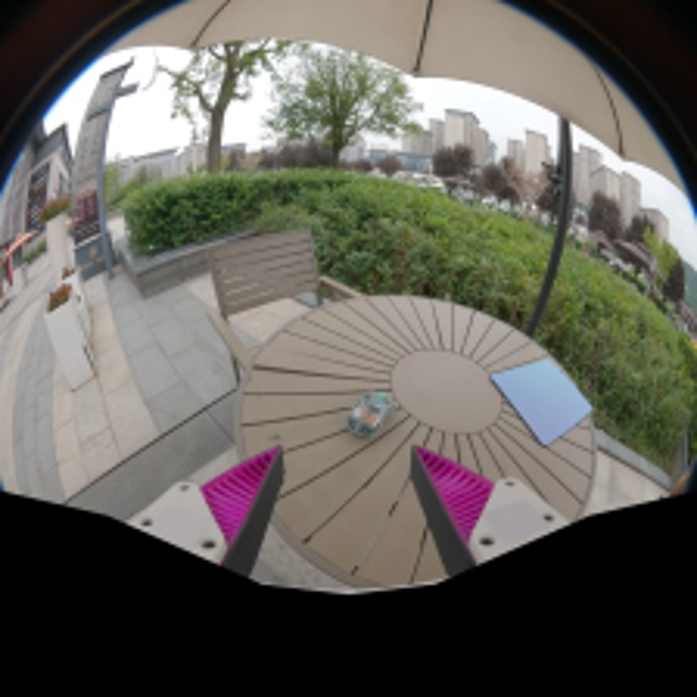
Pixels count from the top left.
Measure the spot at pixel (216,241) to the spot at pixel (200,259), straight line. (Unit: m) No need to be exact. Answer: That's roughly 0.32 meters.
Compute the depth of the spot at pixel (203,346) in camera coordinates. (Unit: m) No need to be exact. Answer: The spot at pixel (203,346) sits about 1.79 meters away.
How far back from the lens is the spot at pixel (216,241) in m? No need to be exact. Answer: Depth: 2.81 meters.
